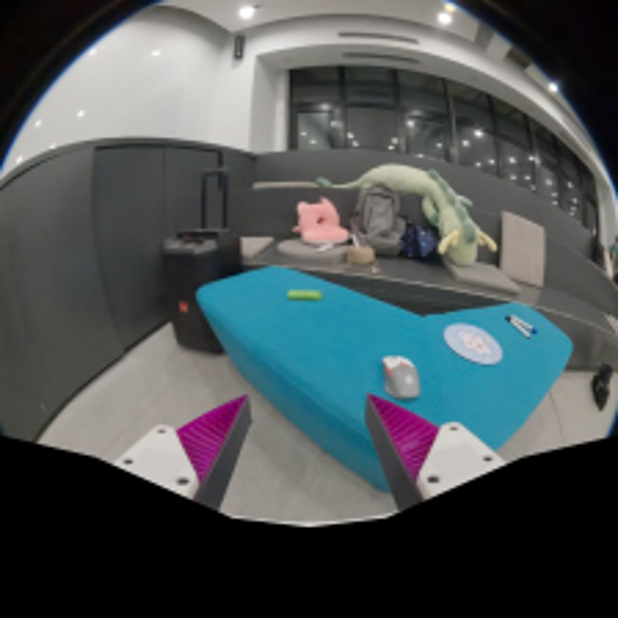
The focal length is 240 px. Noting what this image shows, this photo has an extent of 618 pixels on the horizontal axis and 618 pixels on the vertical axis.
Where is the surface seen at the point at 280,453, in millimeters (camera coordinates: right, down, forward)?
(-103, 510, 731)

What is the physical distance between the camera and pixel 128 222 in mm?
917

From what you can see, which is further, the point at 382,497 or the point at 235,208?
the point at 235,208

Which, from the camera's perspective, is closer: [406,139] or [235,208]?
[235,208]

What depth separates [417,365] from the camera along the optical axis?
50.4 centimetres

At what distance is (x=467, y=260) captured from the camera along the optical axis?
1147mm

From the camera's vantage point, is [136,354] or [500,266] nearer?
[136,354]

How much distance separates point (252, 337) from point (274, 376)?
4.70 inches

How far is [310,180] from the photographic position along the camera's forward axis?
196.6 centimetres

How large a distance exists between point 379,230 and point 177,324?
1229 mm

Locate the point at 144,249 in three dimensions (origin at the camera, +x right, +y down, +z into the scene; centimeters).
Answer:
(-91.4, -32.5, 108.5)

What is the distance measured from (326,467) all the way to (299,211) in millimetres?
1389

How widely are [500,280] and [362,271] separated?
2.788 ft

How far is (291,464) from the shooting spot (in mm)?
691

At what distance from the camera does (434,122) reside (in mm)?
2001

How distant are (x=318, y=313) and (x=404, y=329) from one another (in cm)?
26.0

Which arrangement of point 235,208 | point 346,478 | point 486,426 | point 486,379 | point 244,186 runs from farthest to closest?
point 244,186
point 235,208
point 346,478
point 486,379
point 486,426

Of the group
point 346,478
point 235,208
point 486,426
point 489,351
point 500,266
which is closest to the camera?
point 486,426

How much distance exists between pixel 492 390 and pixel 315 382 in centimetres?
40.9

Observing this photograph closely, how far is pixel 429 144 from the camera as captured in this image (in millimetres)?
2173

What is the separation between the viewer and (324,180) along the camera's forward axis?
183.1 centimetres

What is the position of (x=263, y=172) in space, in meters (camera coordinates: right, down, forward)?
(-0.442, -1.308, 2.041)

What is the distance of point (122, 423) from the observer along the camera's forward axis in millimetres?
668
